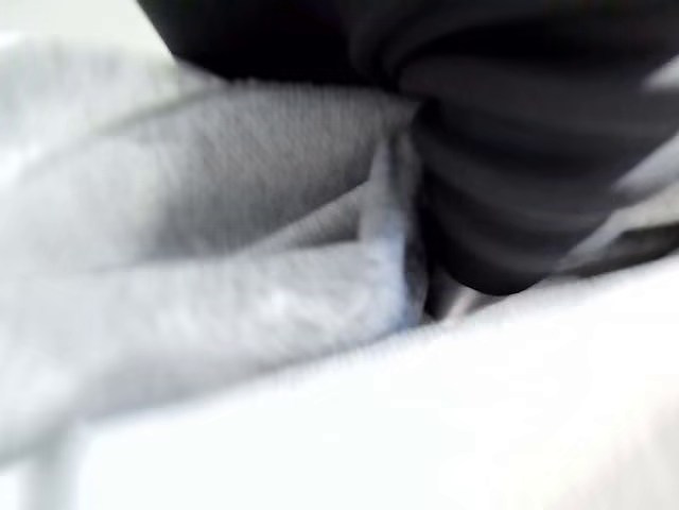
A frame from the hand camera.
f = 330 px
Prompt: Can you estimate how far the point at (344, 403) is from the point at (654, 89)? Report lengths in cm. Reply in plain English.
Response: The distance separating the point at (654, 89) and the point at (344, 403) is roughly 12.4cm.

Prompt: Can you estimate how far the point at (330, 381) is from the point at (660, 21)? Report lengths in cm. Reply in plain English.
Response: The distance separating the point at (660, 21) and the point at (330, 381) is roughly 12.5cm.

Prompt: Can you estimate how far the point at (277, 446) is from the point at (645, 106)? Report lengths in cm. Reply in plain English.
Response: The distance separating the point at (645, 106) and the point at (277, 446) is roughly 12.9cm.

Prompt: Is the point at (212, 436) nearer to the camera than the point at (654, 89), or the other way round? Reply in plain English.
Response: In the comparison between the point at (654, 89) and the point at (212, 436), the closer to the camera is the point at (654, 89).

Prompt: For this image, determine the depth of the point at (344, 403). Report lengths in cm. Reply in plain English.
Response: The point at (344, 403) appears at a camera distance of 10.7cm.

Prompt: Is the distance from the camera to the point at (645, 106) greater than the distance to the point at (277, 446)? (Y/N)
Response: N

